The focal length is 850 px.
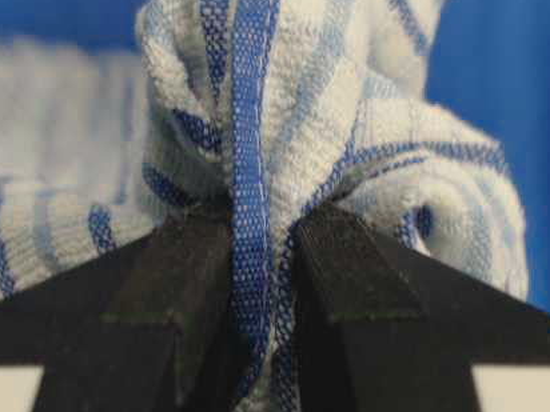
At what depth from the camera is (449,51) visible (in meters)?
0.311

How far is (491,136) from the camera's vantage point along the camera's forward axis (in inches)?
12.01

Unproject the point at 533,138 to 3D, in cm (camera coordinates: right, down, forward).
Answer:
(9.2, -2.4, 30.5)

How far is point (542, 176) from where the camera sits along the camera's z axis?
0.302 meters

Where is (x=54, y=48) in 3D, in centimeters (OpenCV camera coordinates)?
(-8.0, -5.7, 30.3)

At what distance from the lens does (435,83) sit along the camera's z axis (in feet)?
1.013

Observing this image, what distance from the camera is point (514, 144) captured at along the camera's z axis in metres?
0.305

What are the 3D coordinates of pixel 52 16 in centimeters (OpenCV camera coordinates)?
(-8.2, -7.0, 30.9)

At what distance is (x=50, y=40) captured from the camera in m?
0.305

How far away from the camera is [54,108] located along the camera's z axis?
289 mm

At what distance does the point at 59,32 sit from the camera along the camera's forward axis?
0.307m

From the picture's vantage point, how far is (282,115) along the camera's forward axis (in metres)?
0.143
